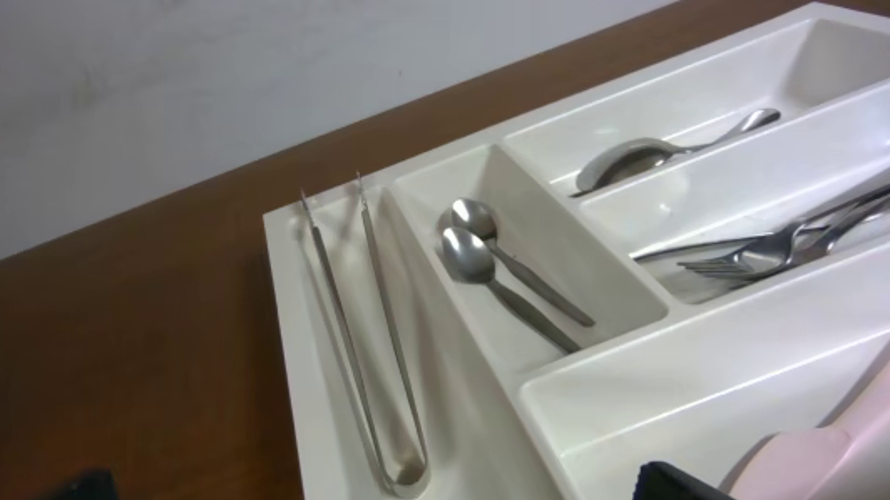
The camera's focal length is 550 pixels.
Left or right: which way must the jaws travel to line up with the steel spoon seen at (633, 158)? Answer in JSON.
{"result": "right"}

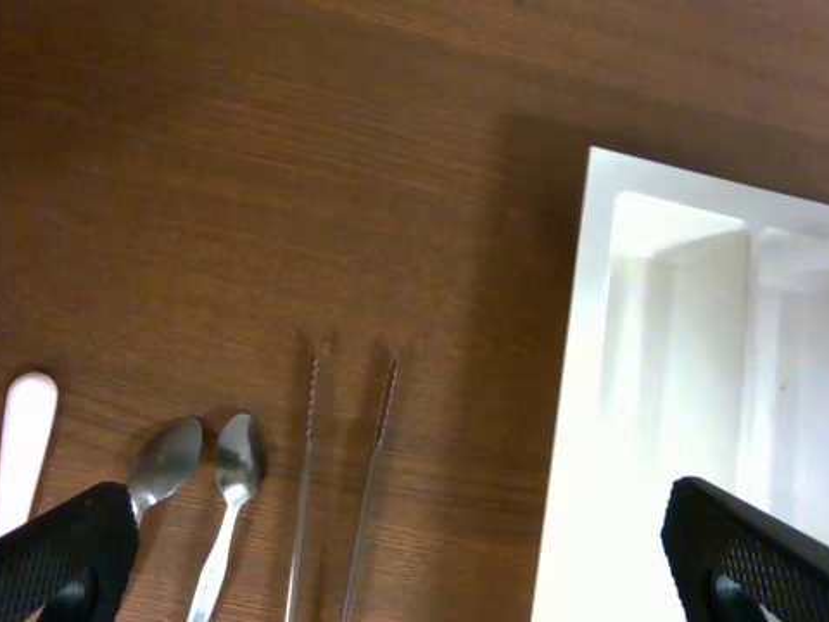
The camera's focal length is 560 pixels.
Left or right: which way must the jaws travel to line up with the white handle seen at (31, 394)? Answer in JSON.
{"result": "left"}

